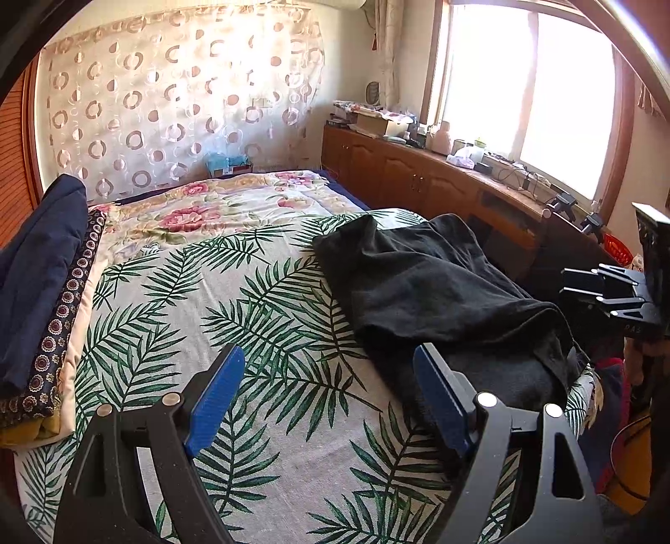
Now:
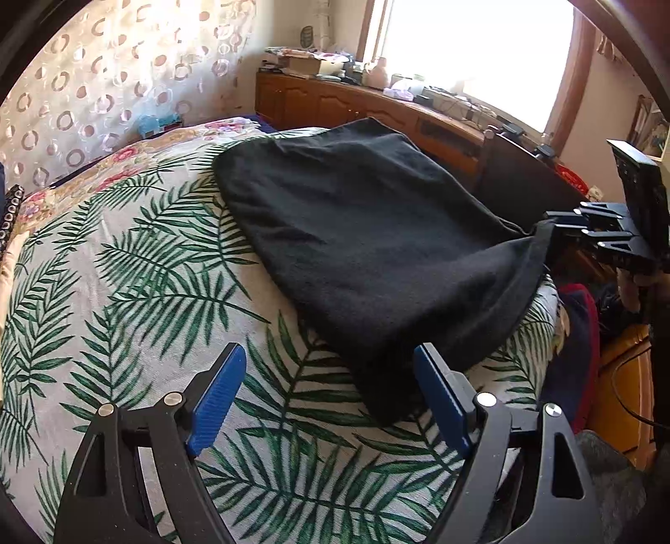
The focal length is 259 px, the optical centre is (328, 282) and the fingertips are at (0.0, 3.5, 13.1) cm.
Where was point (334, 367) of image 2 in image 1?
[428, 447]
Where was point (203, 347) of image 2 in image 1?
[327, 428]
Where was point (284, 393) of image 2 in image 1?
[391, 466]
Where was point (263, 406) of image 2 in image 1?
[375, 475]
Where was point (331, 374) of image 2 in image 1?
[425, 452]
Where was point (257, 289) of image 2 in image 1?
[371, 383]
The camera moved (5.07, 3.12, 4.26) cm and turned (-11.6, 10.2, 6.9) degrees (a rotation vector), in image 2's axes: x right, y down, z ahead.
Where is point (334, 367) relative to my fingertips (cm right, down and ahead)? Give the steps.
Same point in image 1: (428, 447)
Lens distortion: too large to triangulate
Depth by eye ≈ 13.8 cm
Right of the camera ≈ 0.3 cm
Down from the camera ≈ 4.7 cm
From the fingertips = (right, down, depth) - fingertips = (0.3, 4.7, 13.8) - (0.0, 3.5, 13.1) = (0.3, 1.2, 0.7) cm
Between the fingers? maybe
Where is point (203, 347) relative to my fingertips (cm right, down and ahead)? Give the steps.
Same point in image 1: (327, 428)
Lens distortion: too large to triangulate
Depth by eye ≈ 13.1 cm
Right of the camera ≈ -7.1 cm
Down from the camera ≈ 3.7 cm
From the fingertips = (right, down, depth) - fingertips = (-7.1, 3.7, 13.1) - (0.0, 3.5, 13.1) = (-7.1, 0.2, 0.0) cm
Between the fingers? no
